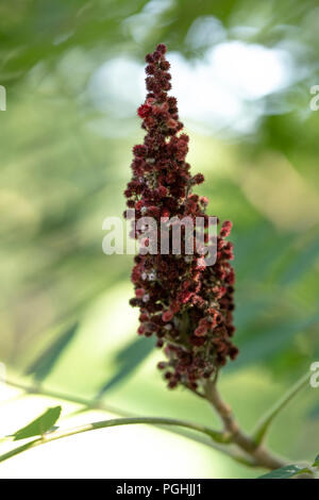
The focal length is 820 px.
Prompt: Teleop here, how wide is the dark red flower cluster at <179, 277> so I can set the jaws in mm?
Response: 47 millimeters.

Prompt: dist the dark red flower cluster at <179, 277> to the green leaflet at <39, 425> in mm?
Response: 101 millimeters.

Prompt: how long the dark red flower cluster at <179, 277> is in mm?
Response: 177 millimeters.

